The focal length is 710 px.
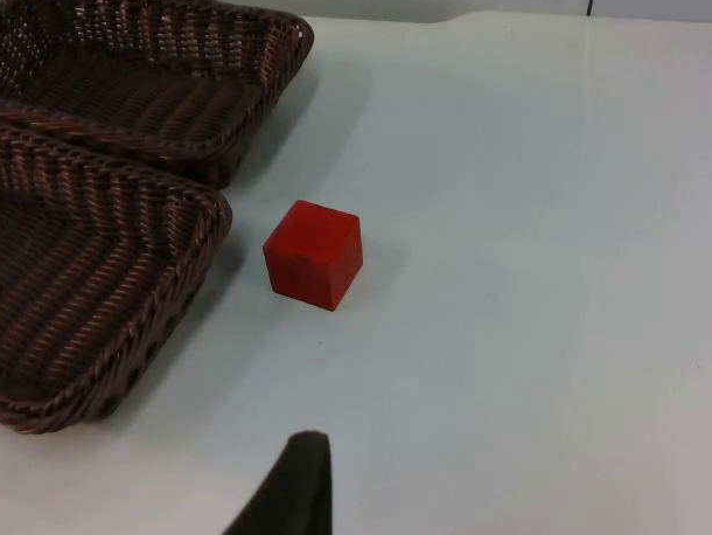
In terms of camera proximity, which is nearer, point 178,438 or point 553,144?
point 178,438

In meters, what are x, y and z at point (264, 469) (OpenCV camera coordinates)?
(-0.054, 0.118, 0.415)

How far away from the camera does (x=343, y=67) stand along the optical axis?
0.680 meters

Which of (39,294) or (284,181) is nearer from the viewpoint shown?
(39,294)

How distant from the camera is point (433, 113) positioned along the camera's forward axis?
62.7 cm

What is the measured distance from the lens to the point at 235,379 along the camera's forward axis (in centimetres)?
45.7

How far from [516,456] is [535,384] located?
51mm

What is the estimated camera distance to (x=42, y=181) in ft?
1.753

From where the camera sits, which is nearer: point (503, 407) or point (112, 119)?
point (503, 407)

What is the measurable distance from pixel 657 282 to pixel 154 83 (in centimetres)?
45.5

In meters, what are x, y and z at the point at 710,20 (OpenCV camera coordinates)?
(0.341, -0.238, 0.694)

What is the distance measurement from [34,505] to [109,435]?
54mm

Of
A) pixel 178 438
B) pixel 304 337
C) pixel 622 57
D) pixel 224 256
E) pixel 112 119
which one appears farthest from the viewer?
pixel 622 57

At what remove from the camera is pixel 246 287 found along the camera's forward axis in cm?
50.7

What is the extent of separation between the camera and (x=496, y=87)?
2.124 feet

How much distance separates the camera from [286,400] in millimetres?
445

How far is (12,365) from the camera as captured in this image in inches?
17.96

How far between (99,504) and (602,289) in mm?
347

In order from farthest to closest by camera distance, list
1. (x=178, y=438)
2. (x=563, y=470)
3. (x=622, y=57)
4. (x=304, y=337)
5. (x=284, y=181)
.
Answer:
(x=622, y=57), (x=284, y=181), (x=304, y=337), (x=178, y=438), (x=563, y=470)

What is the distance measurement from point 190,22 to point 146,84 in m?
0.068

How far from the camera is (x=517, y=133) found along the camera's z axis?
603 millimetres

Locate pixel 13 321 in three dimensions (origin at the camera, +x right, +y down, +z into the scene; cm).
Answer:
(-22.9, 3.6, 48.1)

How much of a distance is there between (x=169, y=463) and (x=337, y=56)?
429 millimetres
